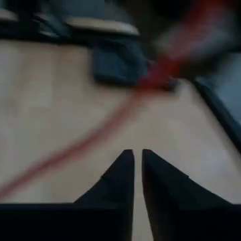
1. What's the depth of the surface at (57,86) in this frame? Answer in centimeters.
40.0
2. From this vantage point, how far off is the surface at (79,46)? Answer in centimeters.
53.0
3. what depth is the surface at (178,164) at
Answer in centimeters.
31.7
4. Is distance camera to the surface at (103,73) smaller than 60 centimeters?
Yes.
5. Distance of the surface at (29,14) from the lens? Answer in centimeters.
47.7
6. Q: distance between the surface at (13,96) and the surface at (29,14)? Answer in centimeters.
22.8
